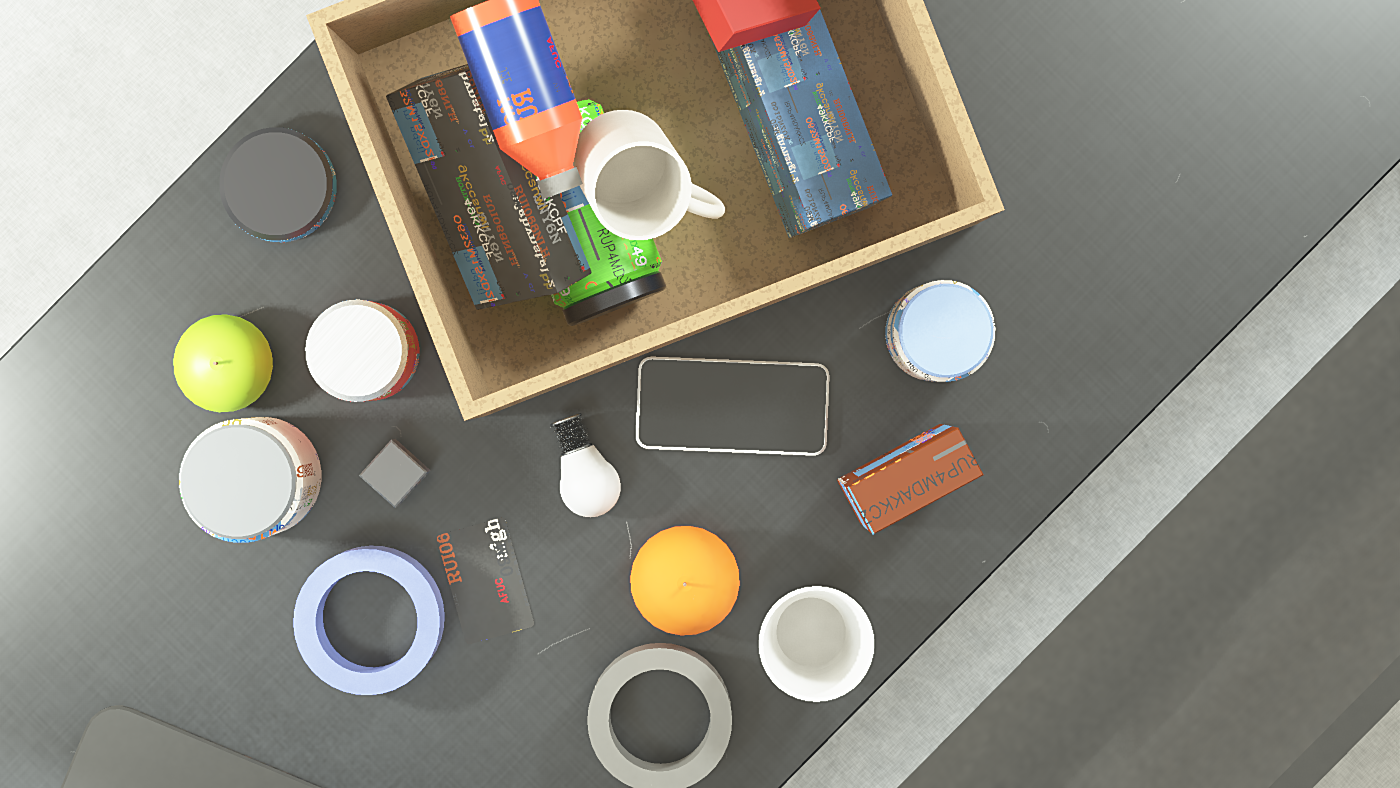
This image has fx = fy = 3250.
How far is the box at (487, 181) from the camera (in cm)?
235.4
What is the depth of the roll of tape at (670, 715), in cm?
240.9
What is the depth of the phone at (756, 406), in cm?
244.6
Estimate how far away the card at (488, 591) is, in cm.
247.3
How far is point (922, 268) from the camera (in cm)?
246.1
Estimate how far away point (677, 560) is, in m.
2.390
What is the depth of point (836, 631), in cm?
245.9
